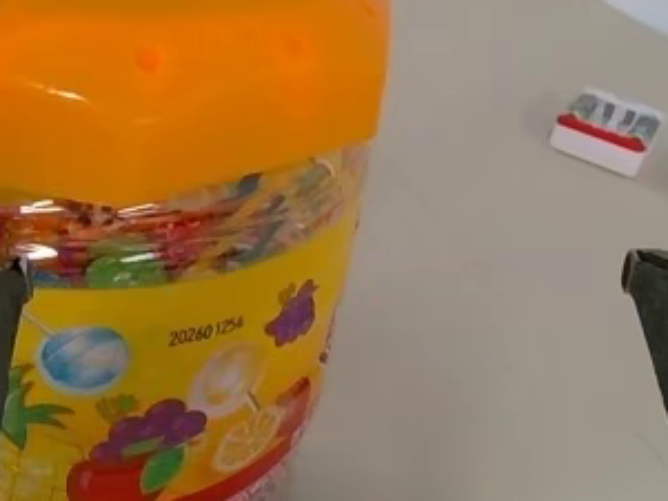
The point at x=100, y=12 closer than the point at x=234, y=273? Write 1 for yes and 0 for no. Answer: 1
Guess how far the jar at x=87, y=353 is from the lens. Answer: around 171mm
How far does the camera sit from the point at x=247, y=114? Answer: around 155mm
